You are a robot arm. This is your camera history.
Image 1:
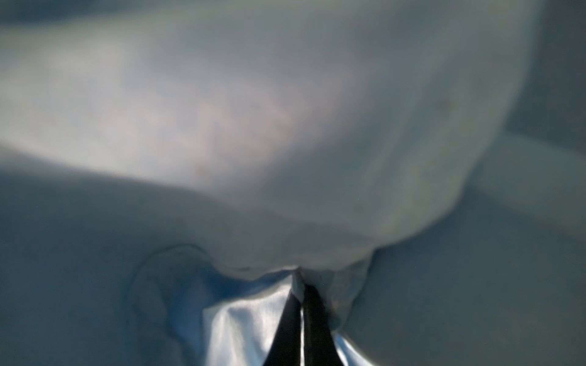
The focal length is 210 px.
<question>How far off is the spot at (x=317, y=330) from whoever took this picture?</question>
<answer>2.7 in</answer>
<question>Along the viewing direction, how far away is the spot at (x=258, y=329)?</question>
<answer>4.7 in</answer>
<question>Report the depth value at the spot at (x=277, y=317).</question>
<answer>4.5 in</answer>
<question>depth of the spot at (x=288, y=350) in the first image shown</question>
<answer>2.4 in</answer>
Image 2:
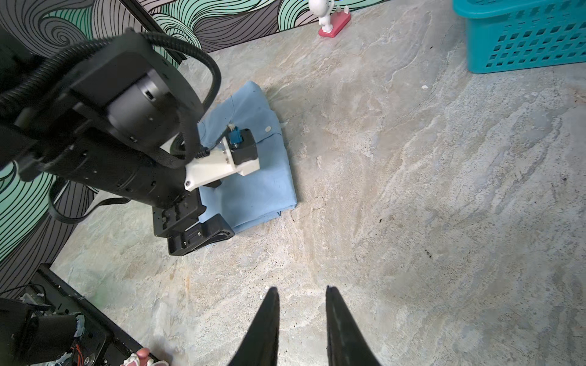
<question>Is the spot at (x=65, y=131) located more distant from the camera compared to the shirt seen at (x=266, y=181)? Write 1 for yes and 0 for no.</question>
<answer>0</answer>
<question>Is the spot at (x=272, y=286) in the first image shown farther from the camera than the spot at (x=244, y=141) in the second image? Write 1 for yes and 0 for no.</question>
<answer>0</answer>
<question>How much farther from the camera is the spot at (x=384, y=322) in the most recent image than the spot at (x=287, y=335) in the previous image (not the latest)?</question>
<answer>5.9 in</answer>
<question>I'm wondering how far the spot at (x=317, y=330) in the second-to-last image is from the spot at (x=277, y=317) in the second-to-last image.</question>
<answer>2.2 in</answer>
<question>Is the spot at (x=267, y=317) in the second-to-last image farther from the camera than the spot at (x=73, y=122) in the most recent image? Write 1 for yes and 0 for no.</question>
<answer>0</answer>
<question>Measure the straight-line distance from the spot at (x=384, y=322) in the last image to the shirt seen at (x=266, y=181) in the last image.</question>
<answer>9.0 in</answer>
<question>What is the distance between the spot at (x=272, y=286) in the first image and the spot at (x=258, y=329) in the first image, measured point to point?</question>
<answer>1.1 in</answer>
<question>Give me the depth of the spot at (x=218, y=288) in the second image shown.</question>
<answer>12.1 in</answer>
